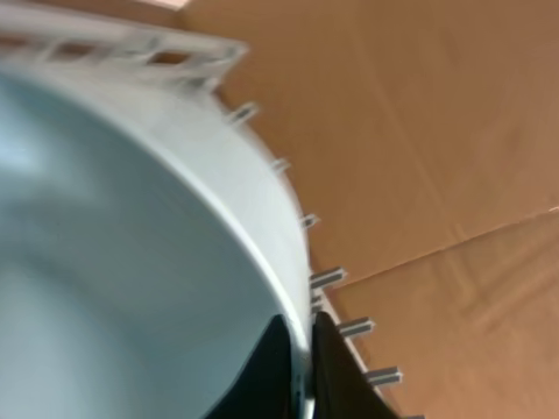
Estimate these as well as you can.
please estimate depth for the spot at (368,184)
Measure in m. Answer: 0.432m
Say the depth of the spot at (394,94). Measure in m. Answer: 0.393m
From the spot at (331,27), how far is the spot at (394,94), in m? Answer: 0.099m
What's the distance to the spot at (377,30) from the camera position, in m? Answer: 0.383m
